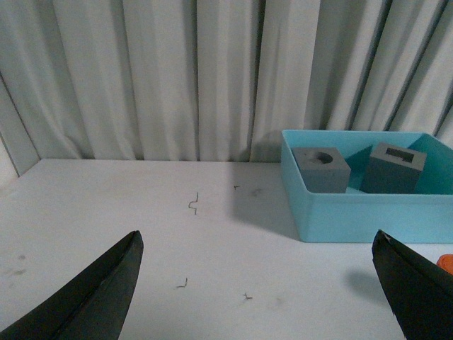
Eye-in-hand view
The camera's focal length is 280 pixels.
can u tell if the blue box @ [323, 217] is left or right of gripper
right
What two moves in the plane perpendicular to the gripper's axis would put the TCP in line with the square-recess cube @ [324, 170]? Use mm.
163 millimeters right; 170 millimeters down
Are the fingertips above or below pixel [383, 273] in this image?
above
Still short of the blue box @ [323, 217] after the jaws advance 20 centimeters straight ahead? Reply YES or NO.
YES
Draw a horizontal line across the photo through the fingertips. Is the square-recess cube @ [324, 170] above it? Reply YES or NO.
YES
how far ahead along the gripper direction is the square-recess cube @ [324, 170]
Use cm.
approximately 35.0 centimeters
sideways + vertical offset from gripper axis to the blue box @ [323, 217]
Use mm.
136 millimeters right; 198 millimeters down
